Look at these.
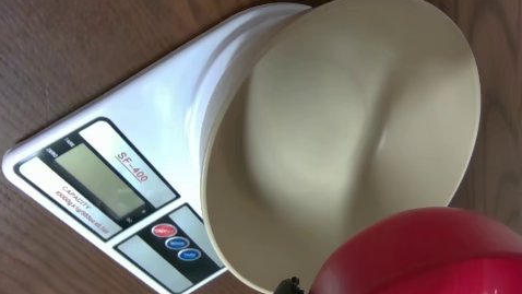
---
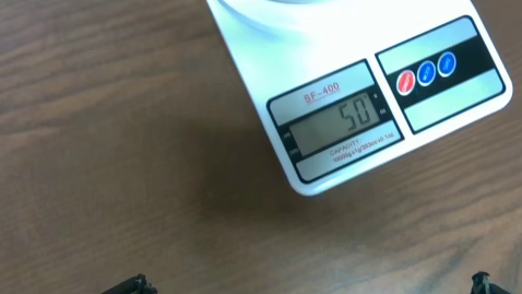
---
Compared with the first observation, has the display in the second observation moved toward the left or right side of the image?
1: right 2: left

1

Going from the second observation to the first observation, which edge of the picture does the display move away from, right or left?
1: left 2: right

2

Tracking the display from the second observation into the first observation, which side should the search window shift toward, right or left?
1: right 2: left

2

